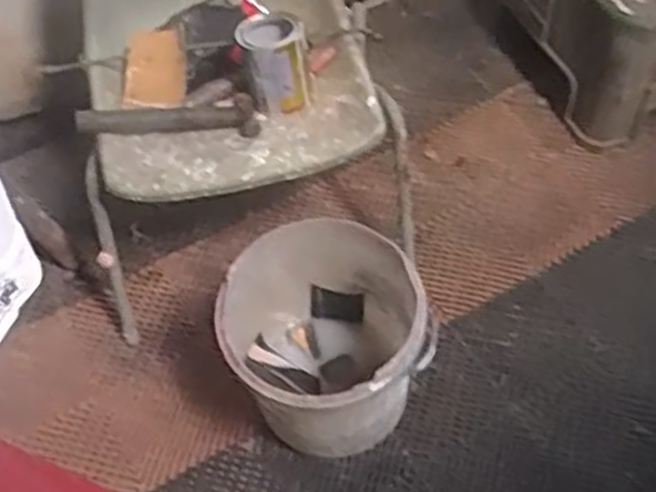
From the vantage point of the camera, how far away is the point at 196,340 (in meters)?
1.52

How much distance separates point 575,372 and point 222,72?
0.80m

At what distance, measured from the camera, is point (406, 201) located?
1438mm

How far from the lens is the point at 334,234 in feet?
4.26

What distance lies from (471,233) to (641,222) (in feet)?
1.08

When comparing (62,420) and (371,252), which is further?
(62,420)

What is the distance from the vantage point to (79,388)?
1.51 m

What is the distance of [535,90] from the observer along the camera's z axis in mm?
1804

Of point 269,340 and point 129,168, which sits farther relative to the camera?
point 269,340

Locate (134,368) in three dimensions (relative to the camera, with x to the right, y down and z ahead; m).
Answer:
(-0.348, 0.221, 1.518)

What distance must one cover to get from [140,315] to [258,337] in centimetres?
28.2

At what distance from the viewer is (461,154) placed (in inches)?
66.98

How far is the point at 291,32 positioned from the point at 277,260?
1.179 ft

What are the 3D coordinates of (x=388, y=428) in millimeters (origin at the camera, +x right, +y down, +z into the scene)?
(102, 309, 1408)

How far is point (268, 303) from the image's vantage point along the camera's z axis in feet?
4.60

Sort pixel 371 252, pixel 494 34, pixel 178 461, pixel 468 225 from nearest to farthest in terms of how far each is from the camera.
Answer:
pixel 371 252 < pixel 178 461 < pixel 468 225 < pixel 494 34

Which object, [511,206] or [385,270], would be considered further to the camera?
[511,206]

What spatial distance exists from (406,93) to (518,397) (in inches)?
28.31

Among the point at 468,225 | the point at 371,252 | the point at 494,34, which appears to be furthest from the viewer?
the point at 494,34

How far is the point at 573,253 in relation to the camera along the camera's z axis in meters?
1.58

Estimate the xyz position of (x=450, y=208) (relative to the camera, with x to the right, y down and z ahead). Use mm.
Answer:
(243, -74, 1646)

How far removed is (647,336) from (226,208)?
32.68 inches

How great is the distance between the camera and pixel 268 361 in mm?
1408
